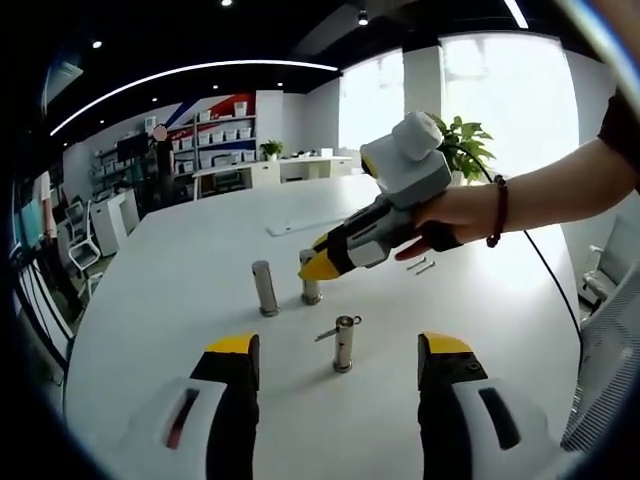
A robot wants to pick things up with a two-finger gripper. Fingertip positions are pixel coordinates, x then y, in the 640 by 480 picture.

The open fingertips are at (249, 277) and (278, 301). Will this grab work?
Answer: Yes

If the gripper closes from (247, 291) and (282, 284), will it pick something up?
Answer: Yes

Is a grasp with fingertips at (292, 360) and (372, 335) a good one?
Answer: Yes

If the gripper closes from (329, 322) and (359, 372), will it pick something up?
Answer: Yes

